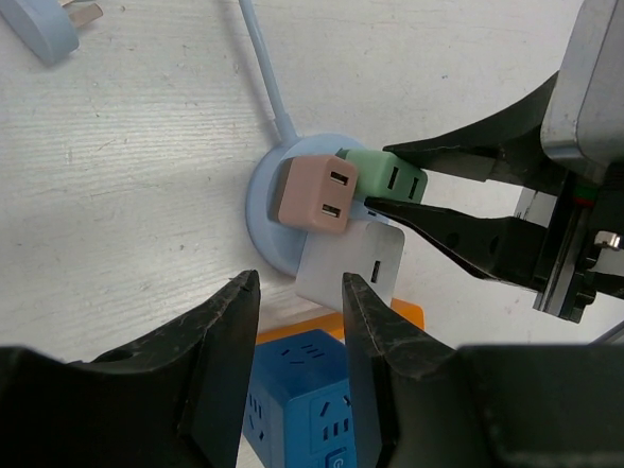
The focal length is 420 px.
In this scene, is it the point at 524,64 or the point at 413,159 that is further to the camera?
the point at 524,64

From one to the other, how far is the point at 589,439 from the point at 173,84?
26.3cm

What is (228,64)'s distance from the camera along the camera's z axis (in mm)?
265

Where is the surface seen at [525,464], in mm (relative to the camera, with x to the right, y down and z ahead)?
(15, 16, 29)

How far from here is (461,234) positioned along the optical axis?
175 mm

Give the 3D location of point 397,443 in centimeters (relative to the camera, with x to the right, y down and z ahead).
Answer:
(1.2, 3.0, 6.0)

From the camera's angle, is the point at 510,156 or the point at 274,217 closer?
the point at 510,156

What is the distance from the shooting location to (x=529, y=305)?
1.509 ft

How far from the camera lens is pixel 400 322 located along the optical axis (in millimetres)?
96

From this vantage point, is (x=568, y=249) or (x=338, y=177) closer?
(x=568, y=249)

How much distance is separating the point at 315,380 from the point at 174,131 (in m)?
0.17

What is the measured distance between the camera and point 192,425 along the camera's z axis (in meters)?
0.07

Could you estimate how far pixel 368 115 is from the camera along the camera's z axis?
32.6 centimetres

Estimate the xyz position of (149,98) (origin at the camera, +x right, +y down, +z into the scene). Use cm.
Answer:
(-9.5, -7.9, 24.2)

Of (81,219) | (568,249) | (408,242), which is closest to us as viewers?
(568,249)

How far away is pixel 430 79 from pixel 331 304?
0.23 m

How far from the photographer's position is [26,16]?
18.4 cm

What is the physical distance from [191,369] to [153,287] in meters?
0.19

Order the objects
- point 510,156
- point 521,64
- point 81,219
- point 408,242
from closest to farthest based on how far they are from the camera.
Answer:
point 510,156 → point 81,219 → point 408,242 → point 521,64

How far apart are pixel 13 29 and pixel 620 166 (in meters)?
0.26

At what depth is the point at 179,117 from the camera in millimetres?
251

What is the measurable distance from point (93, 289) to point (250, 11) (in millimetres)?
194

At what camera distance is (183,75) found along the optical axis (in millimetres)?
251
